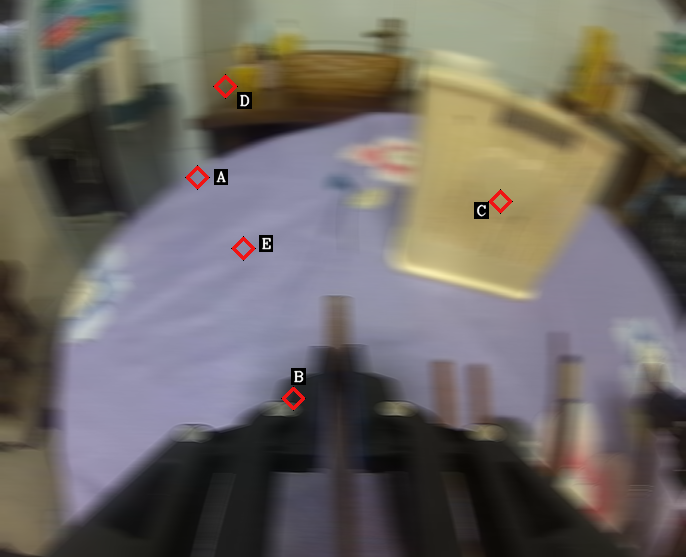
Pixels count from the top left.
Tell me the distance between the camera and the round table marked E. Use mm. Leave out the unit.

243

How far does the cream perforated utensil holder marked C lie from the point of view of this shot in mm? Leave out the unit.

163

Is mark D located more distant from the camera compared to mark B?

yes

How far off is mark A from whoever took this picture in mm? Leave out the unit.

330

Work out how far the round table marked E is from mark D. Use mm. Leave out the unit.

838

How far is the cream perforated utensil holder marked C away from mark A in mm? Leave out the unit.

350

